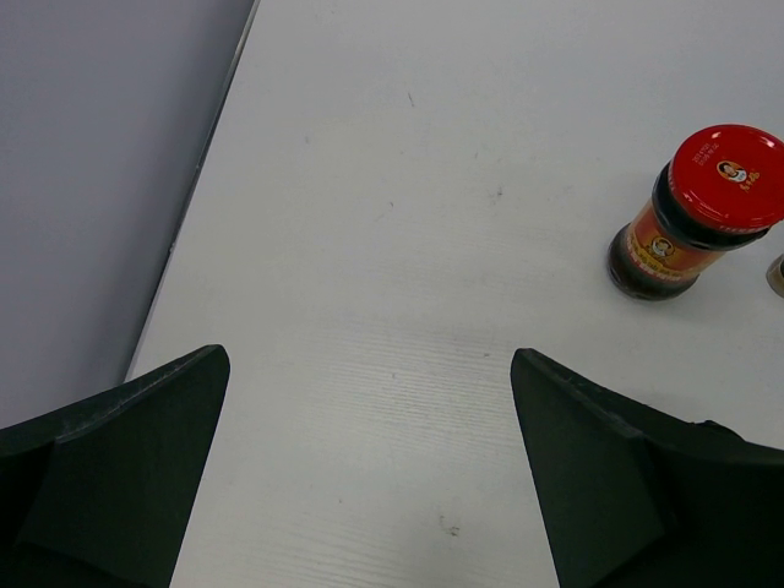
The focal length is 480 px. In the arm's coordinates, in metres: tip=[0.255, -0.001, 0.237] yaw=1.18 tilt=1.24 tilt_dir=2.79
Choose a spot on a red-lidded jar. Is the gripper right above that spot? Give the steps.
Red-lidded jar: pixel (717, 201)
Where the gripper would land: (415, 427)
Error right in the picture ≈ 0.171 m
Error up in the picture ≈ 0.103 m
Picture right, in the arm's axes = (cos(yaw), sin(yaw)) = (cos(1.18), sin(1.18)) = (0.381, 0.925)
Picture up, in the arm's axes = (-sin(yaw), cos(yaw)) = (-0.925, 0.381)
Move = error right × picture right + error up × picture up = 0.171 × (0.381, 0.925) + 0.103 × (-0.925, 0.381) = (-0.030, 0.197) m
New position = tip + move = (0.255, -0.001) + (-0.030, 0.197) = (0.225, 0.196) m
Length of the move = √((-0.030)² + 0.197²) = 0.199 m
Lined up (within 0.02 m)? 0.199 ≥ 0.02, so no
